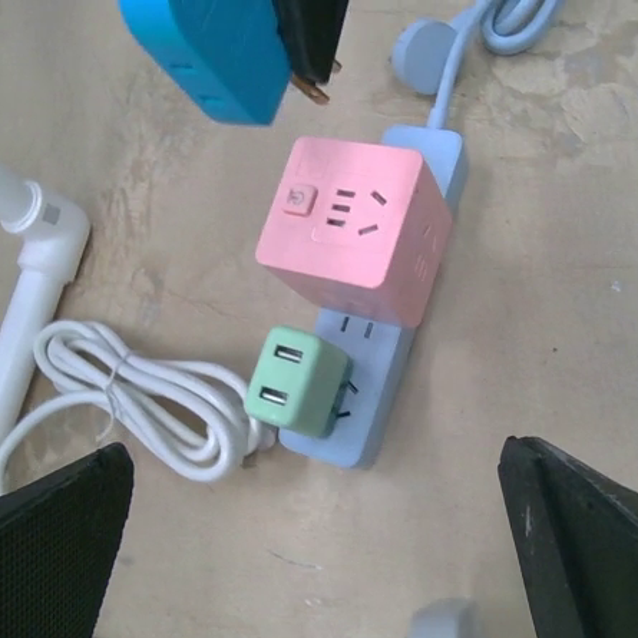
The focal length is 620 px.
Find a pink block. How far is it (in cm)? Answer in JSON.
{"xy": [356, 232], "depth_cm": 24.0}
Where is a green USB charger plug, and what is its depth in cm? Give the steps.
Pixel: (301, 373)
Opposite edges: (283, 428), (314, 335)
Apparent size = sqrt((314 - 283)^2 + (428 - 335)^2) = 98 px
Real size: about 3.9 cm
Distance from the camera = focal length * real size / apparent size = 620 * 3.9 / 98 = 24.7 cm
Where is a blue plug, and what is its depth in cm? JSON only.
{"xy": [212, 42], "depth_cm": 14.8}
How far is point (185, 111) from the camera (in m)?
0.40
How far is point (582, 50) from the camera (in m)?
0.32
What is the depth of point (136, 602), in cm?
32.5
